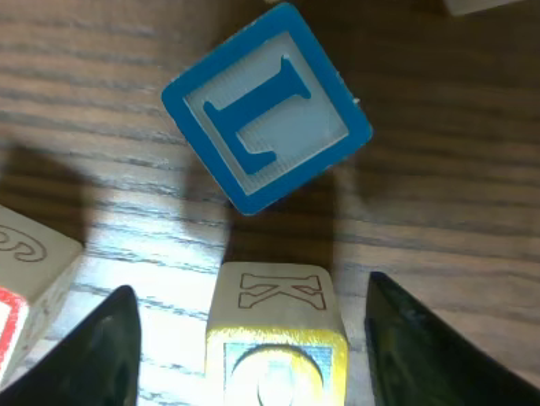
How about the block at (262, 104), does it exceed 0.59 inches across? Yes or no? Yes.
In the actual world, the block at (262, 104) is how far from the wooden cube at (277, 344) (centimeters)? 5.0 centimeters.
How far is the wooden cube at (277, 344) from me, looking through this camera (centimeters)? 9.2 centimeters.
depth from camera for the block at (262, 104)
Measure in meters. 0.082 meters.
